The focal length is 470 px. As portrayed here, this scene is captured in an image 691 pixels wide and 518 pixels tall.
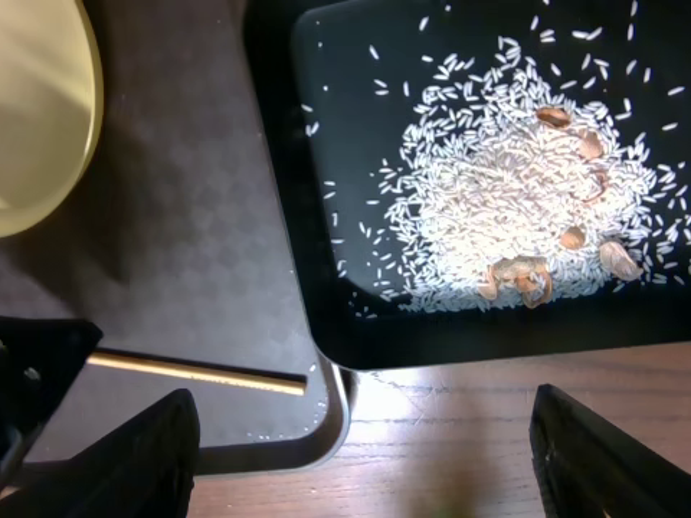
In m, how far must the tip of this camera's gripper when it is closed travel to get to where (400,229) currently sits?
0.169

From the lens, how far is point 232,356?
0.975 ft

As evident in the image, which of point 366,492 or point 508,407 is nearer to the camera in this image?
point 508,407

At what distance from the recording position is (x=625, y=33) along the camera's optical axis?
0.208m

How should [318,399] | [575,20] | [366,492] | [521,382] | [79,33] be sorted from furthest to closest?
[366,492] > [318,399] > [521,382] > [79,33] > [575,20]

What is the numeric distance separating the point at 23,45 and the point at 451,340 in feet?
0.919

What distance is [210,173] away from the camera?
260 millimetres

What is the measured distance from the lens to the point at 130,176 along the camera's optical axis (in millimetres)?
269

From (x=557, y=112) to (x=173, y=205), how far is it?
0.691ft

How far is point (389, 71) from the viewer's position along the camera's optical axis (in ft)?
0.752

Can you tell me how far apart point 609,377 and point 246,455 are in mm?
235

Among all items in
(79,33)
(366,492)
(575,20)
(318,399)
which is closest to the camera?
(575,20)

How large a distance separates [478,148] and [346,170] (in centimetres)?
6.9

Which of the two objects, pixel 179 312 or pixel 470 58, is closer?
pixel 470 58

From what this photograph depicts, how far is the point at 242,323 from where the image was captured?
288 mm

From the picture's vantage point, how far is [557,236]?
0.779 ft

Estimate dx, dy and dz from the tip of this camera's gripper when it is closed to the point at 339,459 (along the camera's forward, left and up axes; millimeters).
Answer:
(220, 6, -101)

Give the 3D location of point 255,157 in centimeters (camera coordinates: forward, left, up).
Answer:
(25.3, 4.8, 5.5)

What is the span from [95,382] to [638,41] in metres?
0.372

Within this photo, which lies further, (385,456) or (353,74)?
(385,456)

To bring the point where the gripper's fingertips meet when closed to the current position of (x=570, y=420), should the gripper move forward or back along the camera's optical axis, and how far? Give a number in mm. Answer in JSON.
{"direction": "back", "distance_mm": 20}

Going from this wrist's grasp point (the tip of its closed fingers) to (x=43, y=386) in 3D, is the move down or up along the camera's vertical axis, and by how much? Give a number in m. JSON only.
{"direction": "down", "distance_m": 0.024}

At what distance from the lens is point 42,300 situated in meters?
0.306

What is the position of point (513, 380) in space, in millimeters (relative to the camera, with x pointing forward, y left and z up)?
(276, -100, -73)

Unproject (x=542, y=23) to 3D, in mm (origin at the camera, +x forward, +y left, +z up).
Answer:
(212, -91, 109)

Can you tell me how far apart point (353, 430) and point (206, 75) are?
0.231 m

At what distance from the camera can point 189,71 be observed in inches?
9.61
